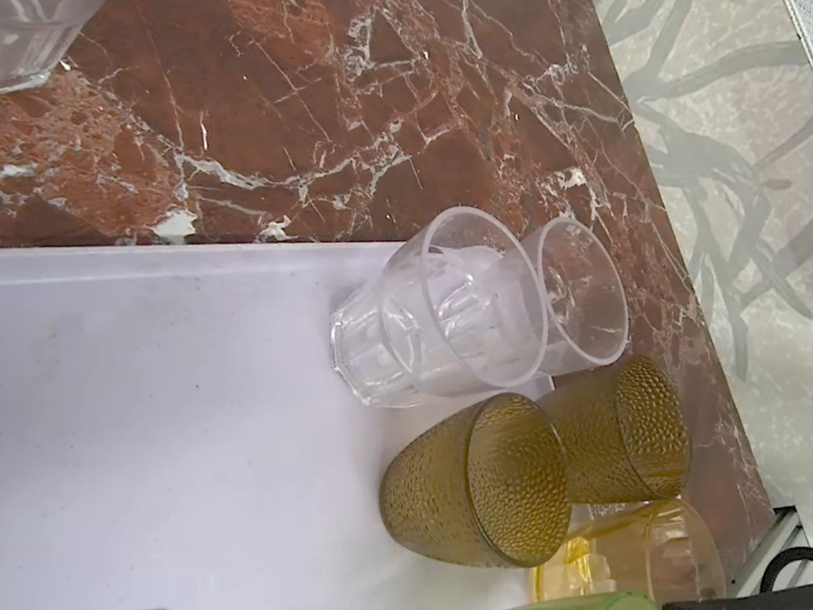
(1) Would it be a mistake to describe the amber tumbler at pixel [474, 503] as being to the left of the marble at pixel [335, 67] in this photo?
Solution: yes
(2) If a depth cutoff kept only the closer of the amber tumbler and the marble, would the amber tumbler be cut out?
Solution: no
(3) If the photo is rotated 180 degrees, on which side of the marble does the amber tumbler appear, left or right?
Solution: left
(4) A list sorted from nearest to farthest from the camera puts the amber tumbler before the marble. Is that order wrong or correct?
Solution: correct
